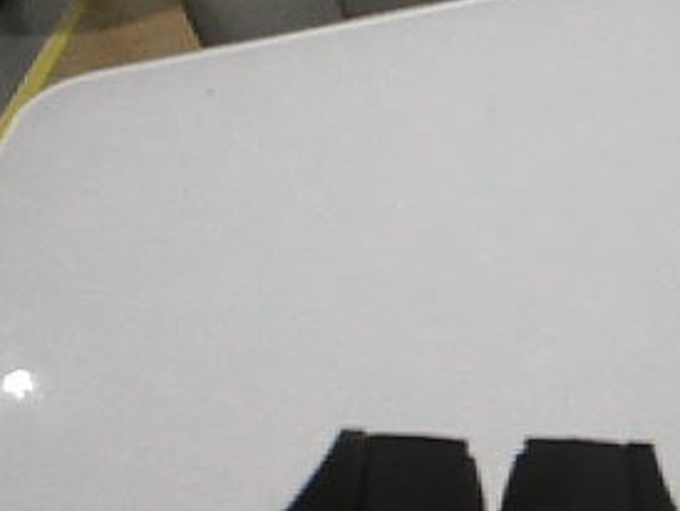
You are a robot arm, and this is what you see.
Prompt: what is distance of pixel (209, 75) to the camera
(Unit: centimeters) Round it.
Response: Estimated at 84 centimeters.

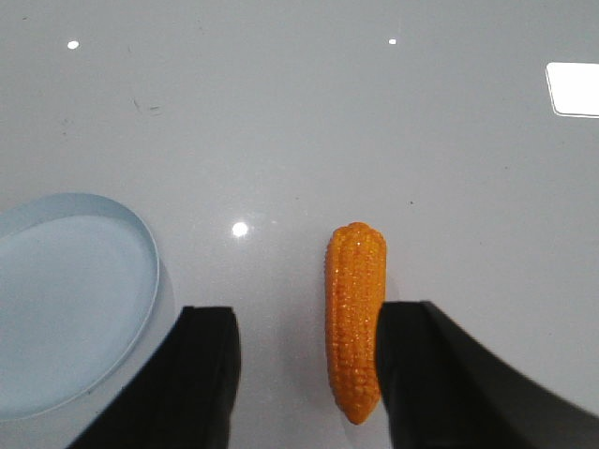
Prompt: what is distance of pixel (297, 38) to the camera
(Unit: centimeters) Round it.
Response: Estimated at 52 centimeters.

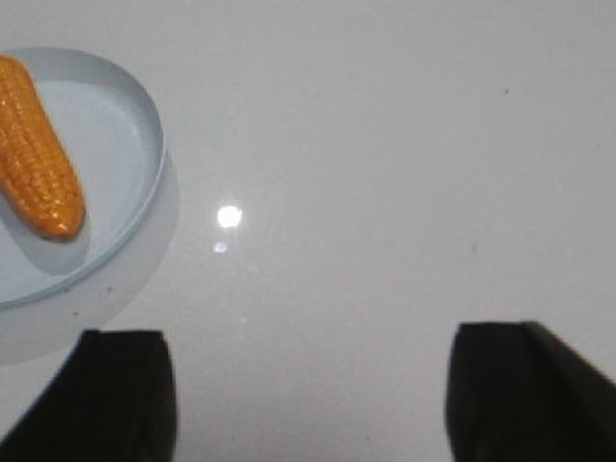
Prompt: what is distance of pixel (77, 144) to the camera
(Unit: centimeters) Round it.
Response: Estimated at 46 centimeters.

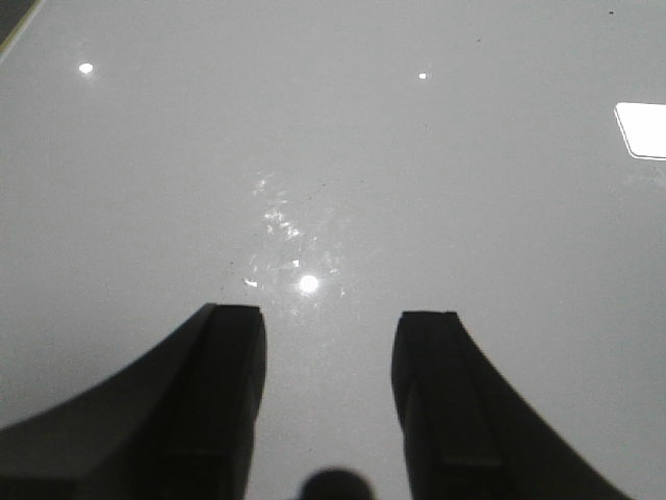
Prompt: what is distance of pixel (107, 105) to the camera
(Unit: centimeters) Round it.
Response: Estimated at 46 centimeters.

